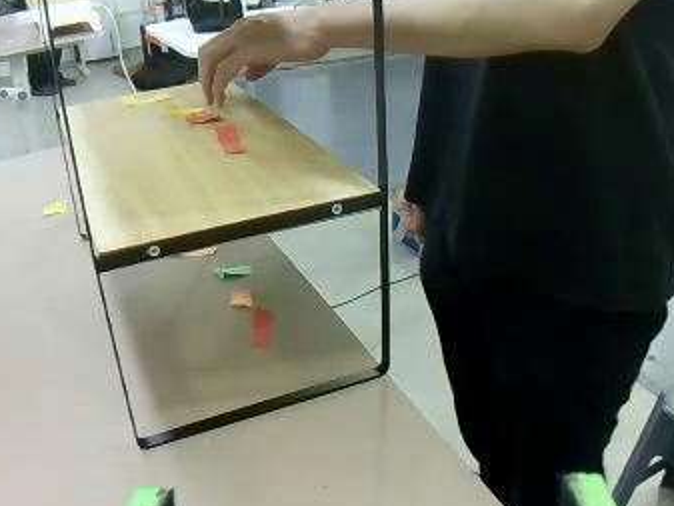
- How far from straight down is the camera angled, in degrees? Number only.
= 61
